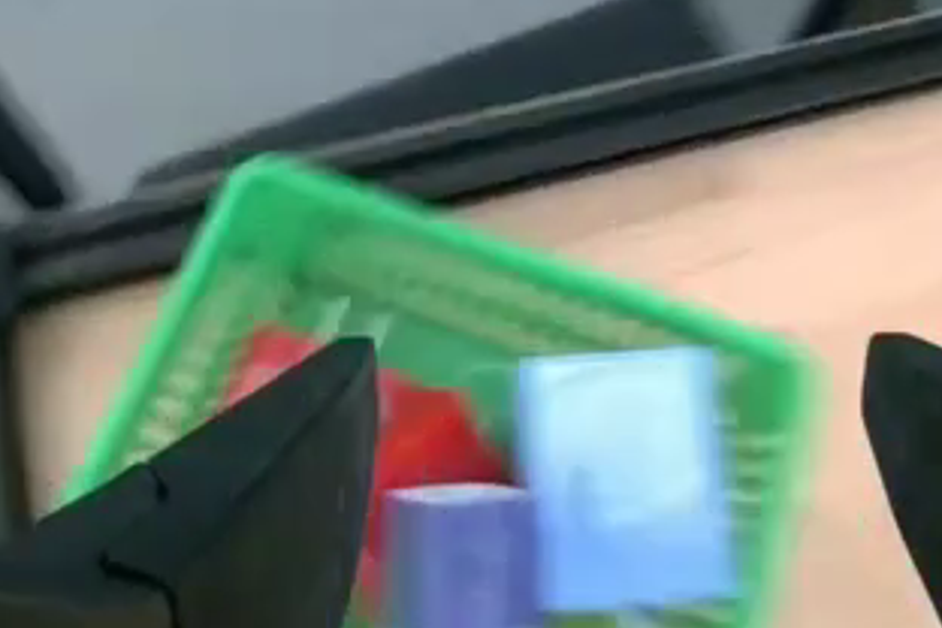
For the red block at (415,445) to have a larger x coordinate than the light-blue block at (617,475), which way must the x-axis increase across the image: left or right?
left
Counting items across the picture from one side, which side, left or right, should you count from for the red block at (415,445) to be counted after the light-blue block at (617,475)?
right
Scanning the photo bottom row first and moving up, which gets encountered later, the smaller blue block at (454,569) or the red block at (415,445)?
the red block
